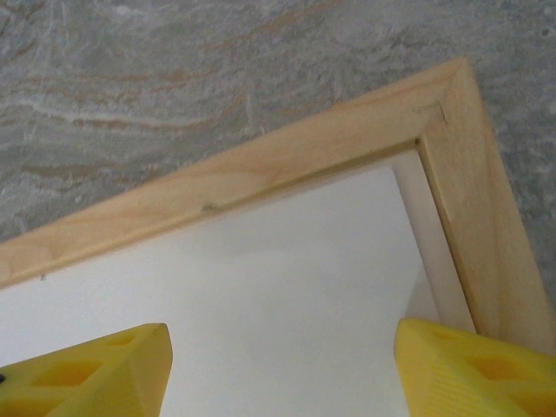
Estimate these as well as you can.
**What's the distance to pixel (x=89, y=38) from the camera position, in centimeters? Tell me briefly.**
The camera is separated from pixel (x=89, y=38) by 14.0 cm.

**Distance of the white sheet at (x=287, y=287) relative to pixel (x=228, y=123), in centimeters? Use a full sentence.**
As the crow flies, pixel (x=228, y=123) to the white sheet at (x=287, y=287) is 6.1 cm.

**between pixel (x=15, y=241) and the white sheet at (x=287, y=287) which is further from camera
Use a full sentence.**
Checking pixel (x=15, y=241) against the white sheet at (x=287, y=287), the farther from the camera turns out to be pixel (x=15, y=241).

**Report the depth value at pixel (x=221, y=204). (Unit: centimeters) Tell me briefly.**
Pixel (x=221, y=204) sits 11.2 cm from the camera.

